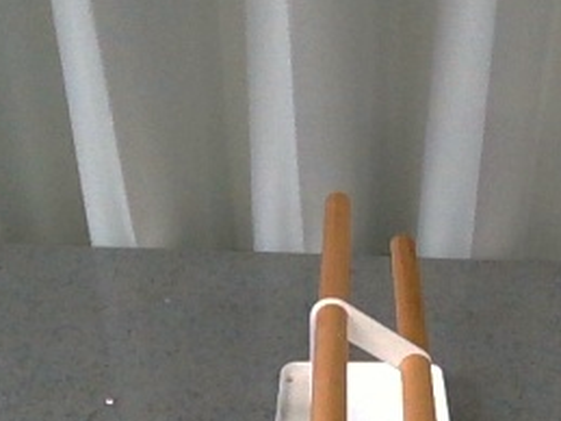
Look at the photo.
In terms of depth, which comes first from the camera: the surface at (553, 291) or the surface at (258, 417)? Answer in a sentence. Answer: That would be the surface at (258, 417).
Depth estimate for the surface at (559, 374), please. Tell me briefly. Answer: 57.6 cm, roughly.
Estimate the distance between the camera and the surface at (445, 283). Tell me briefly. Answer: Somewhere near 70.5 cm.
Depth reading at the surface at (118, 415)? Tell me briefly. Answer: Looks like 55.0 cm.
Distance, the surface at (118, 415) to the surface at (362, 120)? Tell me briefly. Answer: 30.1 cm or so.
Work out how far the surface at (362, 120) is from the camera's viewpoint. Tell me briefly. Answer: Roughly 69.9 cm.
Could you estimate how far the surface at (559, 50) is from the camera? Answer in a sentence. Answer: I'd say 65.9 cm.
